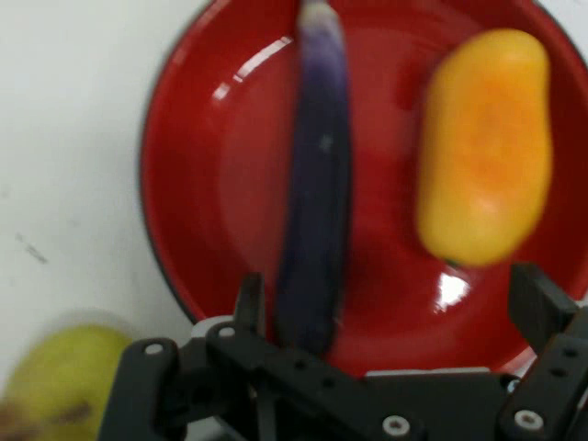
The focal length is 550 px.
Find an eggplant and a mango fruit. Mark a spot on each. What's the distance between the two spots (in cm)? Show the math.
Eggplant: pixel (314, 210), depth ≈ 29.2 cm
Mango fruit: pixel (483, 147), depth ≈ 24.5 cm
Gap across the image ≈ 7.7 cm
Depth gap = 29.2 - 24.5 = 4.7 cm
Straight-line distance = sqrt(gap across the image^2 + depth gap^2) = sqrt(7.7^2 + 4.7^2) = 9.0 cm
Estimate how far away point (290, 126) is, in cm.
30.6
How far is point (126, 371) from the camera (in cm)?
12.1
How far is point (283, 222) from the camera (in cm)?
30.4
